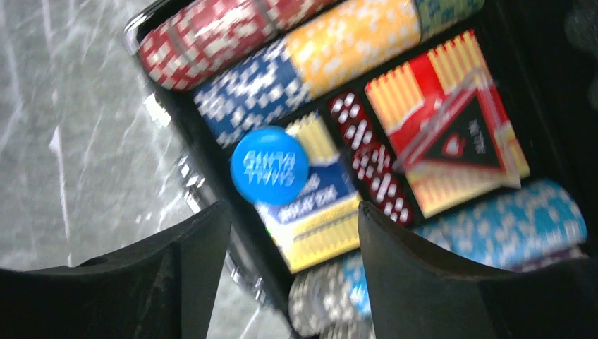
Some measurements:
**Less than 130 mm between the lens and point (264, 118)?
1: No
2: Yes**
1

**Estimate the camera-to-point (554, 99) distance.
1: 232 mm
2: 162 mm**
2

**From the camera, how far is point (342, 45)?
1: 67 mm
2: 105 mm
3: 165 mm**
3

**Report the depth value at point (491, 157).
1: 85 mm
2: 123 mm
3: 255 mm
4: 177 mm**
4

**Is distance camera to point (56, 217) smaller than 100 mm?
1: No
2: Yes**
1

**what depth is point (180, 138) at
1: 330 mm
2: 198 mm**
2

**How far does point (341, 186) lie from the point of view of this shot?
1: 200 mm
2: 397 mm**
1

